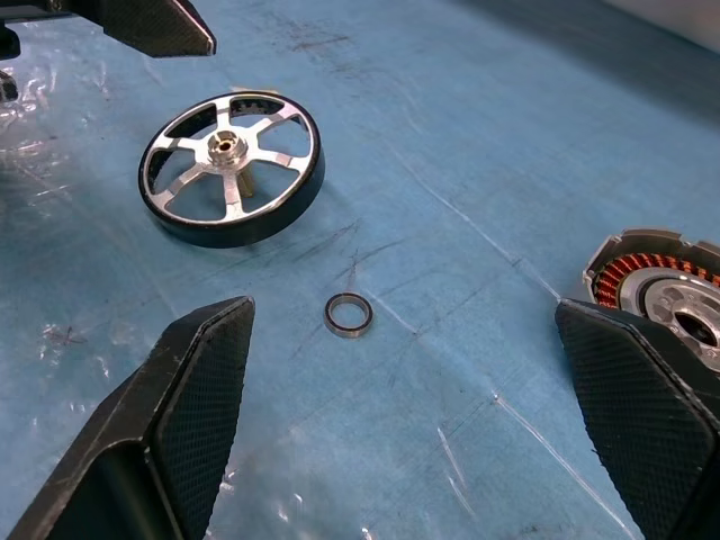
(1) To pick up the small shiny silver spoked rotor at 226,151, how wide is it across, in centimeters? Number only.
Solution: 8.2
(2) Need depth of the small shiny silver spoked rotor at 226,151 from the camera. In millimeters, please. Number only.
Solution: 194
